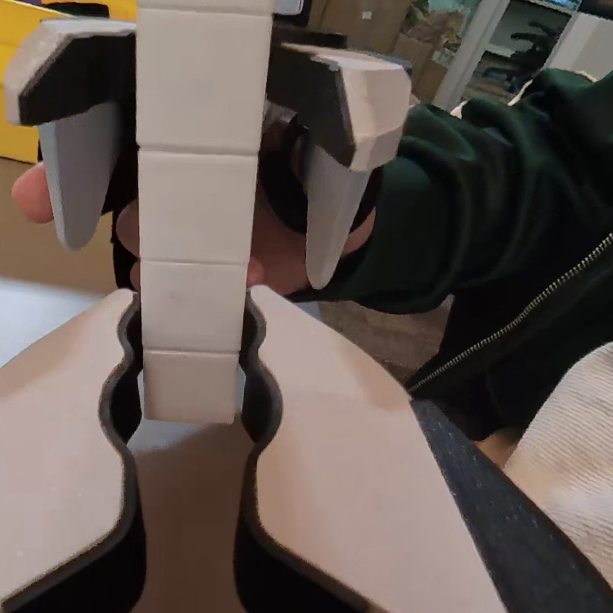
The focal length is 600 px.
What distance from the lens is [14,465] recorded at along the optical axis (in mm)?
75

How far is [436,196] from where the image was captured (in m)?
0.339

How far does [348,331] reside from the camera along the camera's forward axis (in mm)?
1716

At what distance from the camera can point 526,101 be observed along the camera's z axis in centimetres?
41.1

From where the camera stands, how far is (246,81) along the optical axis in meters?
0.095

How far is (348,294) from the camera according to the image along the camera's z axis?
340 millimetres

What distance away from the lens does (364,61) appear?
152mm

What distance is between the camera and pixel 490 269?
372mm

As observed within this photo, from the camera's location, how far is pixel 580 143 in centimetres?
37.8
